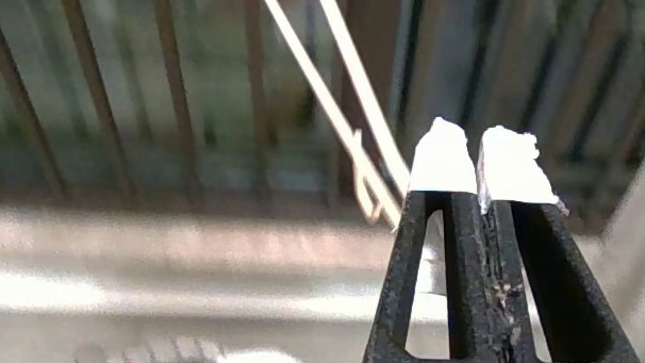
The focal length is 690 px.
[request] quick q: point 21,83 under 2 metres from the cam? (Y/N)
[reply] Y
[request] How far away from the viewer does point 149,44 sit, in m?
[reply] 1.15
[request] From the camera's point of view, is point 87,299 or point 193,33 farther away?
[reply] point 87,299
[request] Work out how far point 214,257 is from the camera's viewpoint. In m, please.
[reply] 1.42
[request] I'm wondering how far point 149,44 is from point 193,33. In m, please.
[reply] 0.08
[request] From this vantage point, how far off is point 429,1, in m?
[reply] 0.99
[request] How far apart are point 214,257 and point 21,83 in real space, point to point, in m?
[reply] 0.47
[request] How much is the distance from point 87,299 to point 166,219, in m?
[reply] 0.28
